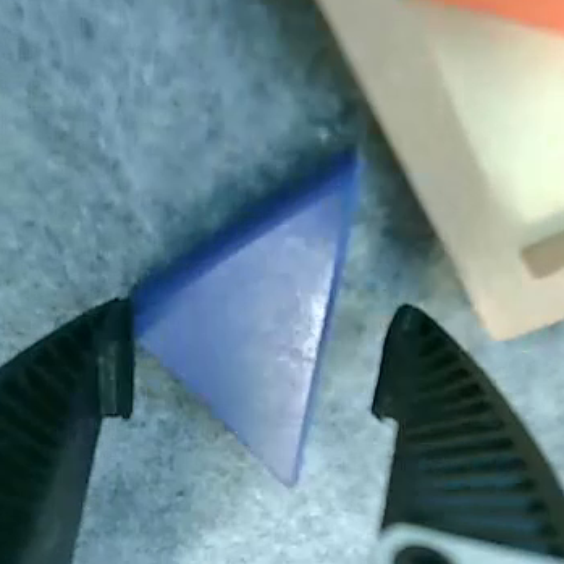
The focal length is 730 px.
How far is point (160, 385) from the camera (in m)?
0.14
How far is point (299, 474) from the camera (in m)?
0.14
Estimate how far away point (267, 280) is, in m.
0.11
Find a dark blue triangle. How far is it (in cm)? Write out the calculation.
Pixel: (267, 306)
Endpoints: (143, 280), (330, 319)
Apparent size = sqrt((330 - 143)^2 + (319 - 280)^2) = 191 px
Real size ≈ 3.1 cm
Distance from the camera = focal length * real size / apparent size = 730 * 3.1 / 191 = 11.8 cm
